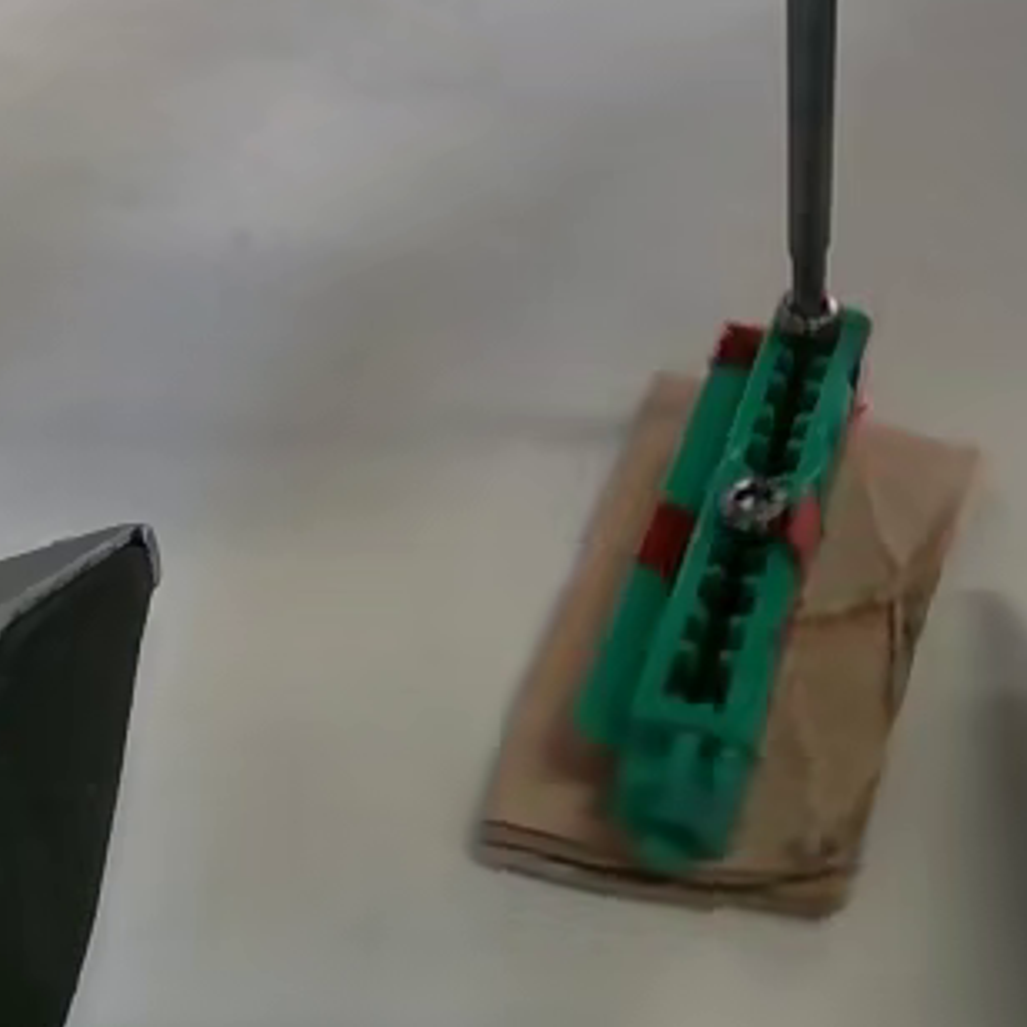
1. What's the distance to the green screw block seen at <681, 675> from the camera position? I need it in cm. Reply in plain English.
From where the picture was taken, the green screw block seen at <681, 675> is about 10.1 cm away.
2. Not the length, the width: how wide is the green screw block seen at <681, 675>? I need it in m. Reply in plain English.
The estimated width of the green screw block seen at <681, 675> is 0.014 m.
